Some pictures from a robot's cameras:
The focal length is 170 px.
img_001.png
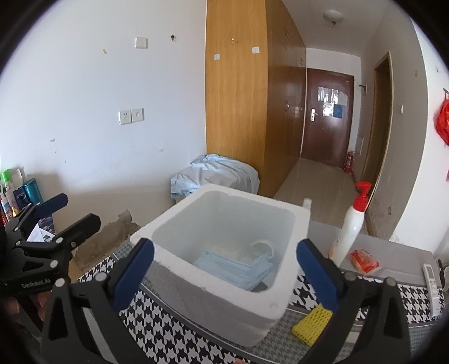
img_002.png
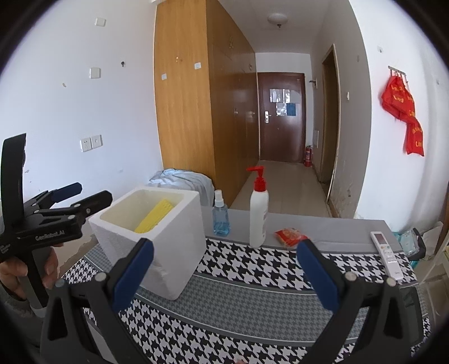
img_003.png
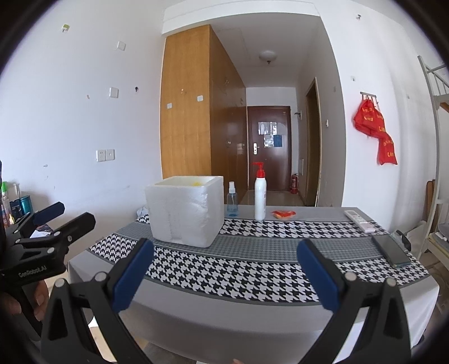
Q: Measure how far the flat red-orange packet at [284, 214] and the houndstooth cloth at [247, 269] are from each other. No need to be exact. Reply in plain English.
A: They're about 0.29 metres apart.
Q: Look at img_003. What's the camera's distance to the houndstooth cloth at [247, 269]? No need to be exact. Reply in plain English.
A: The depth is 0.33 metres.
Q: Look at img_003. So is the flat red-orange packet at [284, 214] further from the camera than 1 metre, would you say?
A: no
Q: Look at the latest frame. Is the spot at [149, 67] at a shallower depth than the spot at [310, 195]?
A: yes
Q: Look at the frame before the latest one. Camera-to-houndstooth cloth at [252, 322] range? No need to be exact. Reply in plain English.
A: That's 0.23 metres.
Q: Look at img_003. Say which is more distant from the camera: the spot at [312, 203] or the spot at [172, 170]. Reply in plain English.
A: The more distant is the spot at [312, 203].
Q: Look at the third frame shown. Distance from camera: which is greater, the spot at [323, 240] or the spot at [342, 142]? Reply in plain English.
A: The spot at [342, 142], by depth.
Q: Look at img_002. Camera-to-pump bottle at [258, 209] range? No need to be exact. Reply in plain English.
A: Somewhere near 0.36 metres.
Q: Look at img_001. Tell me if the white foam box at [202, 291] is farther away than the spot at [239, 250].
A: no
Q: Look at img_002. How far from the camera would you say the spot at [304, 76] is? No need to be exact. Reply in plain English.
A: 2.71 metres, roughly.
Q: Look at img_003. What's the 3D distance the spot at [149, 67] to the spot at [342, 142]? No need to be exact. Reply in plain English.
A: I'd say 2.03 metres.
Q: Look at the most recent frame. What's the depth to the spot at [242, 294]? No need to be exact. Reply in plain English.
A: 0.26 metres, roughly.
